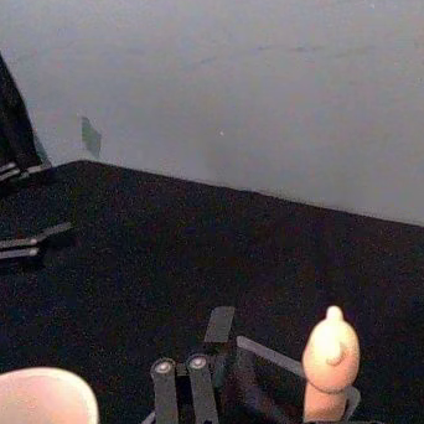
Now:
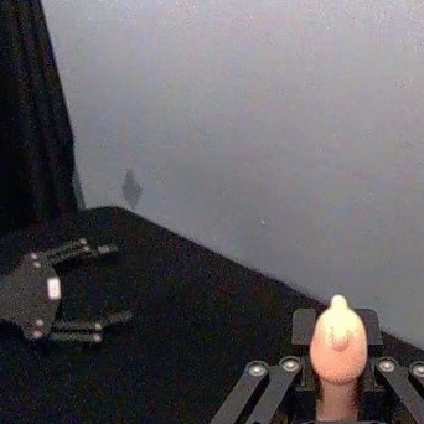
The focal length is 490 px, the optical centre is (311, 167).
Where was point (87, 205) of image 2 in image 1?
[53, 164]
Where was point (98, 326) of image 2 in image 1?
[34, 241]
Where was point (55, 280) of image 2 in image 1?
out of view
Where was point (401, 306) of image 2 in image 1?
[374, 183]
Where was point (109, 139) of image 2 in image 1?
[56, 89]
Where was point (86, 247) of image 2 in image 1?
[15, 170]
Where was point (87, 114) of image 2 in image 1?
[27, 68]
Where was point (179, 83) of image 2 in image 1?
[105, 3]
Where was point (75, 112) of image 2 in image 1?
[15, 69]
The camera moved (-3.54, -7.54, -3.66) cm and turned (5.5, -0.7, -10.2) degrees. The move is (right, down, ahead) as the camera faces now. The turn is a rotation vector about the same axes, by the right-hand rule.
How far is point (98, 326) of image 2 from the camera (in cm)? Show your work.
Same point in image 1: (34, 241)
Lens distortion: small
Without the rotation = (34, 241) rotated by (-5.5, 0.7, 10.2) degrees = (25, 238)
Disparity in y = 238 - 326 = -88 px
Pixels from centre = 238 - 167 = 71 px
Depth = (focal length · move down - pixels from centre · move ahead) / disparity = (490 · (-7.54) - 71 · (-3.66)) / (-88) = (-3694.6 - (-259.86)) / (-88) = -3434.74 / (-88) = 39.0 cm
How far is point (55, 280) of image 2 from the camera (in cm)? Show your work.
Same point in image 1: out of view, so can't triangulate
Depth by eye ≈ 40.0 cm
